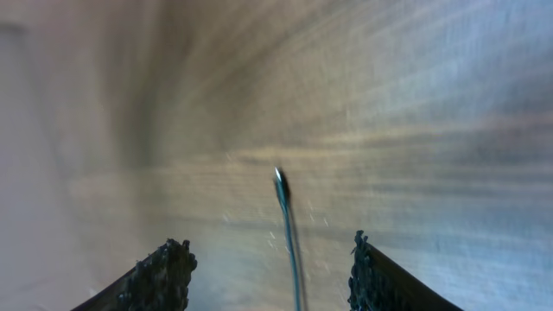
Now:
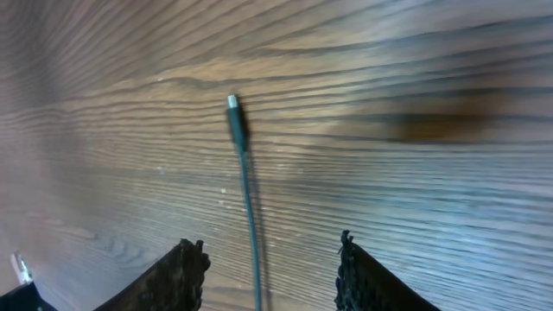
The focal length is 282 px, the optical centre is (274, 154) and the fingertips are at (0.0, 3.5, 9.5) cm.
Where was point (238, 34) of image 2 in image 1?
[281, 131]
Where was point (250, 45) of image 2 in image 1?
[289, 139]
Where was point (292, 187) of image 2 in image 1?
[321, 233]
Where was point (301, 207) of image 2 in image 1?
[328, 249]
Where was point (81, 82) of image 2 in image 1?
[172, 155]
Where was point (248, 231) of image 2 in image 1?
[290, 267]
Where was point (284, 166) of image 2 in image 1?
[315, 218]
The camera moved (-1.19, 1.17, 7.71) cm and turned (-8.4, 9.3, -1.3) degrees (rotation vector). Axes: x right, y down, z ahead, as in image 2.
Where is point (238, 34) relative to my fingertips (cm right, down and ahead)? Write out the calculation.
Match in image 1: (281, 131)
Lens distortion: small
With the camera's turn undone = (281, 131) rotated by (8.4, -9.3, 1.3) degrees = (236, 88)
Disparity in y = 88 - 34 = 54 px
Pixels from centre = 88 - 154 = -66 px
Depth = (focal length * move down - pixels from centre * move ahead) / disparity = (282 * 1.17 - (-66) * 7.71) / 54 = (329.94 - (-508.86)) / 54 = 838.8 / 54 = 15.5 cm
Right of the camera = (x - centre x) * depth / focal length = (238 - 274) * 15.5 / 282 = -2.0 cm
Down from the camera = (y - centre y) * depth / focal length = (34 - 154) * 15.5 / 282 = -6.6 cm
Offset = (right, down, depth) - fingertips = (-2.0, -6.6, 15.5) - (0.0, 3.5, 9.5) = (-2.0, -10.1, 6.0) cm
Is that point where the fingertips would close? no
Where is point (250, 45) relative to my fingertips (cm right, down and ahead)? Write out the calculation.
Match in image 1: (289, 139)
Lens distortion: small
With the camera's turn undone = (289, 139) rotated by (8.4, -9.3, 1.3) degrees = (244, 96)
Disparity in y = 96 - 45 = 51 px
Pixels from centre = 96 - 154 = -58 px
Depth = (focal length * move down - pixels from centre * move ahead) / disparity = (282 * 1.17 - (-58) * 7.71) / 51 = (329.94 - (-447.18)) / 51 = 777.12 / 51 = 15.2 cm
Right of the camera = (x - centre x) * depth / focal length = (250 - 274) * 15.2 / 282 = -1.3 cm
Down from the camera = (y - centre y) * depth / focal length = (45 - 154) * 15.2 / 282 = -5.9 cm
Offset = (right, down, depth) - fingertips = (-1.3, -5.9, 15.2) - (0.0, 3.5, 9.5) = (-1.3, -9.4, 5.7) cm
Is that point where the fingertips would close? no
